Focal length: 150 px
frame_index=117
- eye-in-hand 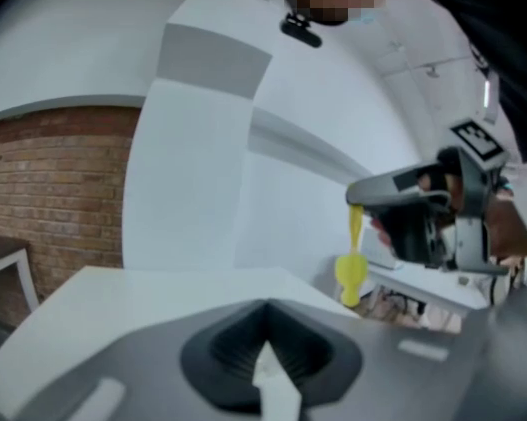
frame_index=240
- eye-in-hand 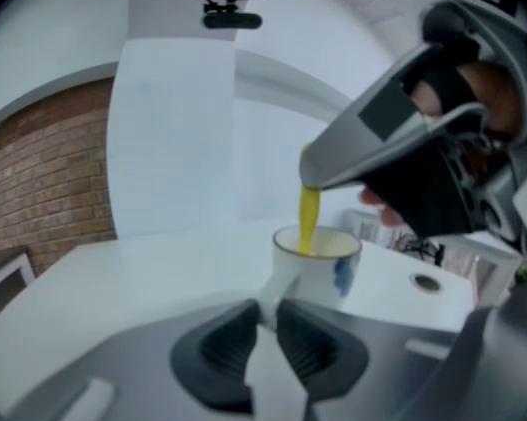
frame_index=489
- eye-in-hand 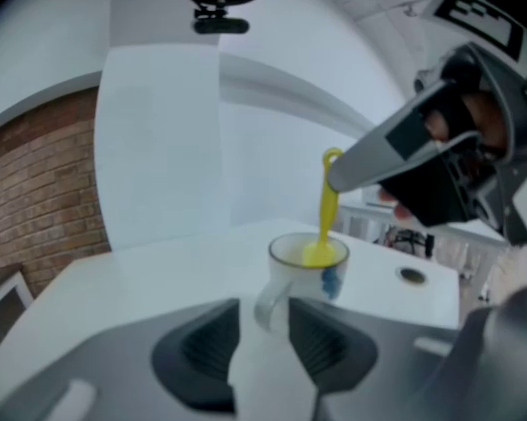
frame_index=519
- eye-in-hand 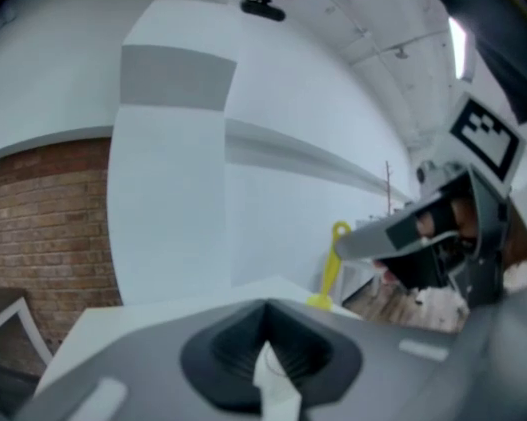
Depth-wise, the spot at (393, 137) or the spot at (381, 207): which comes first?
the spot at (381, 207)
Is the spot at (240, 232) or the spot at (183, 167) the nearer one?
the spot at (183, 167)
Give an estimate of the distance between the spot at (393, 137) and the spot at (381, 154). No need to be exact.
1278 millimetres
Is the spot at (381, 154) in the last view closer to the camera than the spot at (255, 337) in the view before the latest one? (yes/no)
no
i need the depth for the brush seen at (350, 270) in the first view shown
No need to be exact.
133 millimetres
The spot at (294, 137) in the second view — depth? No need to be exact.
778 millimetres
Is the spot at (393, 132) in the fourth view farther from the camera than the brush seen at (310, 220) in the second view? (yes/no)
yes
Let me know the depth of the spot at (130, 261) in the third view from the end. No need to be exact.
239 millimetres
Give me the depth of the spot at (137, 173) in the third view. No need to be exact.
364 millimetres
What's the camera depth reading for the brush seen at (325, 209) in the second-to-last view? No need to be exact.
125 millimetres
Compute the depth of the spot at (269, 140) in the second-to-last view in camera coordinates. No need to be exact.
759 millimetres
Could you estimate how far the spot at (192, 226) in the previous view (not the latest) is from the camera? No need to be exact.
466 millimetres
